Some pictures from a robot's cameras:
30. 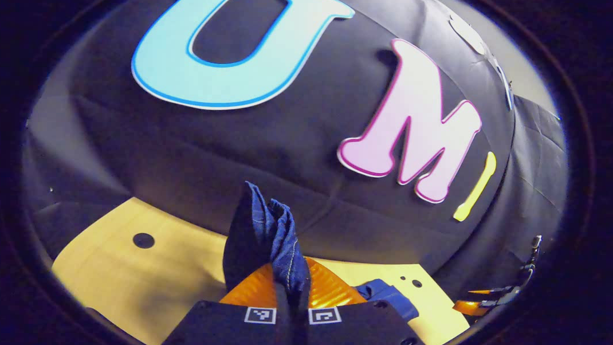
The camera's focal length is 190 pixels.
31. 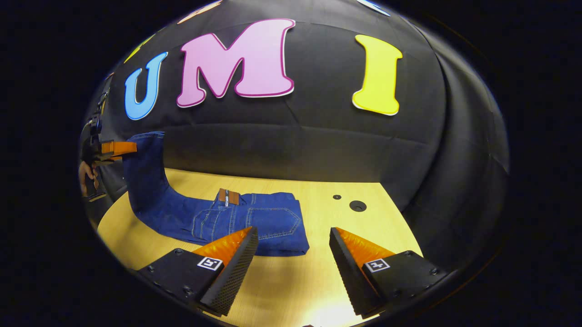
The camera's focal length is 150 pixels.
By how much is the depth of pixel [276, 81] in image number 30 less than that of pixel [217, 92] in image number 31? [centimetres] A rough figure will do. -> 7 cm
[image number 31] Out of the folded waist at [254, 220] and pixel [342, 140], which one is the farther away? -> Pixel [342, 140]
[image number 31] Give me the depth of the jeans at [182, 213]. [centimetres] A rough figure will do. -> Around 32 cm
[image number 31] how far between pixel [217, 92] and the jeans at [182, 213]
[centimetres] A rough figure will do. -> Around 40 cm
